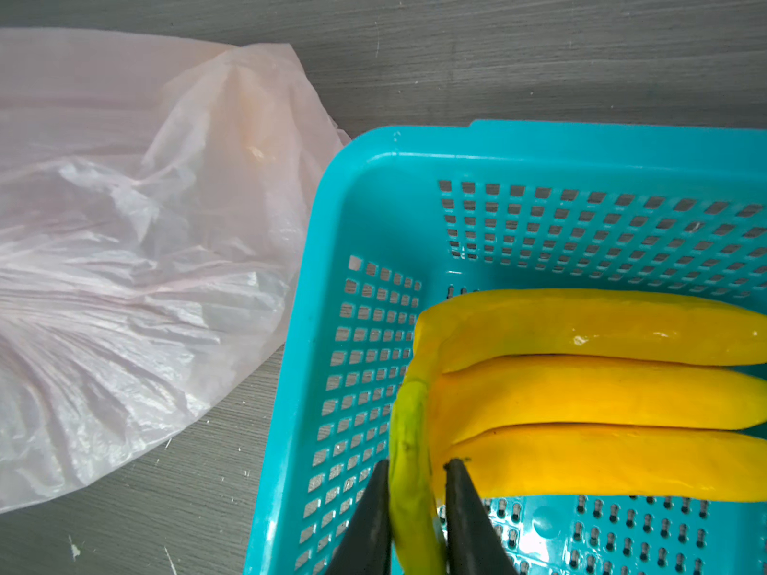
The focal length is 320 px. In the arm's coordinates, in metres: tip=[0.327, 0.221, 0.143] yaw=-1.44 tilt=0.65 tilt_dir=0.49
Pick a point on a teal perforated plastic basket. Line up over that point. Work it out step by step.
Teal perforated plastic basket: at (580, 149)
Where the gripper would land: (419, 474)
Offset right in the picture ≈ 0.055 m
Offset up in the picture ≈ 0.101 m
Picture right, in the arm's axes = (cos(yaw), sin(yaw)) = (cos(-1.44), sin(-1.44)) = (0.130, -0.991)
Picture up, in the arm's axes = (-sin(yaw), cos(yaw)) = (0.991, 0.130)
Move = offset right × picture right + offset up × picture up = 0.055 × (0.130, -0.991) + 0.101 × (0.991, 0.130) = (0.107, -0.041) m
Goal = tip + move = (0.327, 0.221) + (0.107, -0.041) = (0.434, 0.180) m
Distance to move = √(0.107² + (-0.041)²) = 0.115 m
Lined up to begin with (within 0.02 m)? 0.115 ≥ 0.02, so no
